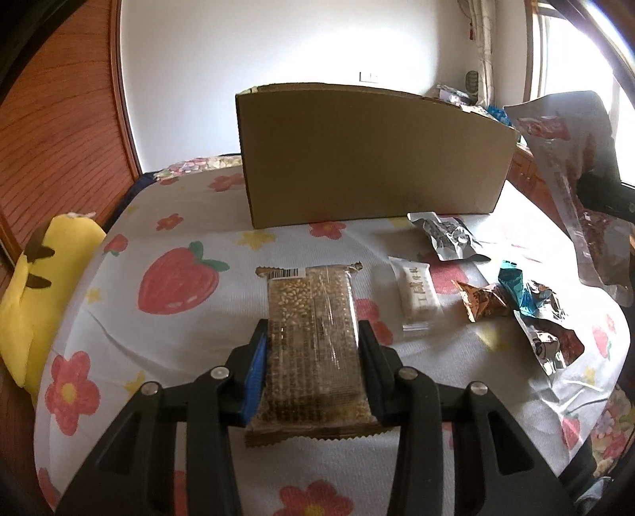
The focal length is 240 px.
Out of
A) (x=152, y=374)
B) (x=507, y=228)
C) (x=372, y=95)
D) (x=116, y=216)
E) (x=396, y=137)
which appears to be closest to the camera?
(x=152, y=374)

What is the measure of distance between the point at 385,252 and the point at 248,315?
12.0 cm

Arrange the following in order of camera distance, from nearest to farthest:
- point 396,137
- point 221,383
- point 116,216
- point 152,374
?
point 221,383, point 152,374, point 396,137, point 116,216

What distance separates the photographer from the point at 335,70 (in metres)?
1.402

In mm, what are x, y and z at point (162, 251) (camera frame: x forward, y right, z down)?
(196, -143, -11)

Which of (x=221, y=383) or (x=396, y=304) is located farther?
(x=396, y=304)

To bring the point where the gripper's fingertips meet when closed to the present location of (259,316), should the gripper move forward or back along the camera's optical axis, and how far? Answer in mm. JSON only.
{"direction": "forward", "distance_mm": 20}

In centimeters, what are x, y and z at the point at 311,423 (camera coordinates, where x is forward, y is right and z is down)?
(8.3, -0.2, 6.4)

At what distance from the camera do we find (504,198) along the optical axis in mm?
309

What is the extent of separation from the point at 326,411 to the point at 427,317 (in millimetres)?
97

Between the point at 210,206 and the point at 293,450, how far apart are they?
0.820ft

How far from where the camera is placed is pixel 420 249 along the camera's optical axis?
0.203 meters

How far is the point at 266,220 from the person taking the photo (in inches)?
8.45

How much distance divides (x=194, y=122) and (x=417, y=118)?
191.9cm

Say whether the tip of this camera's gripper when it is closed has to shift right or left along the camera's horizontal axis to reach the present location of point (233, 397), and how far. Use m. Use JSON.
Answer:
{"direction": "left", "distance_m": 0.027}

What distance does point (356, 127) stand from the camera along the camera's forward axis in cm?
16.5

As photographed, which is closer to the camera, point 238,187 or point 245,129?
point 245,129

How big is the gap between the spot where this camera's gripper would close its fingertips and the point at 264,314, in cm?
3.8

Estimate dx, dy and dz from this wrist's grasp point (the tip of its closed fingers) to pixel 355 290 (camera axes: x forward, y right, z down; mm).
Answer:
(37, 28, -16)

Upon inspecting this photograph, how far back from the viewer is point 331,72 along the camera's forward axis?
1.416 m

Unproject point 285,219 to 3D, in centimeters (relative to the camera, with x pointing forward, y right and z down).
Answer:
(21.8, -2.7, -4.0)

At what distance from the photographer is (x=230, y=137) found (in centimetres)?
164.4

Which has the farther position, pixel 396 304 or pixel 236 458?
pixel 396 304

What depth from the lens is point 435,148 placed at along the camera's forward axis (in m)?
0.186

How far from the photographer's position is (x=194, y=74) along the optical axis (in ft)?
3.971

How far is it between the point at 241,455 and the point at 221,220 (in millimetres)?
209

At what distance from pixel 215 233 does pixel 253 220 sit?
0.040 metres
